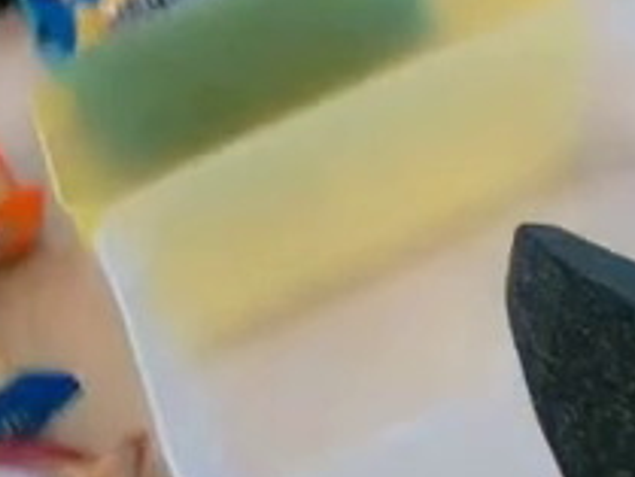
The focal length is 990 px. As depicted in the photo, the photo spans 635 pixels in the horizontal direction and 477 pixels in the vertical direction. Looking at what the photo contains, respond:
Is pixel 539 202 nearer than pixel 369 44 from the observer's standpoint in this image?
Yes

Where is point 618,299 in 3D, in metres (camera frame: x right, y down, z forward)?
(0.026, 0.005, 0.096)

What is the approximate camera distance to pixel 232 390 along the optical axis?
0.321 m

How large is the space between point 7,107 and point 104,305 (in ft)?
0.719

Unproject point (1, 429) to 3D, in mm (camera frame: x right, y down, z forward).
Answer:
(-99, 60, 305)

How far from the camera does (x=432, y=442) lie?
8.47 inches

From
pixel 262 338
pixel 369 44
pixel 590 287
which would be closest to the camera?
pixel 590 287

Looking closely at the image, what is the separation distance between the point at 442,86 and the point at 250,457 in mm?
128

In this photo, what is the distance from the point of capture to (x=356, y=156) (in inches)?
12.71

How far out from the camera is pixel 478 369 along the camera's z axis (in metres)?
0.303

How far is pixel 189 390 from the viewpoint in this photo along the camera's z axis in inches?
12.75

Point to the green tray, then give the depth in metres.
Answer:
(250,71), 0.424 metres

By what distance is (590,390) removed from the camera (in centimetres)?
10.1

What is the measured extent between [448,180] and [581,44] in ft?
0.198

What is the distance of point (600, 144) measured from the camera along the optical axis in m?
0.354

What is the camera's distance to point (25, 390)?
31.9 centimetres

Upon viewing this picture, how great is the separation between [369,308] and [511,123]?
77mm
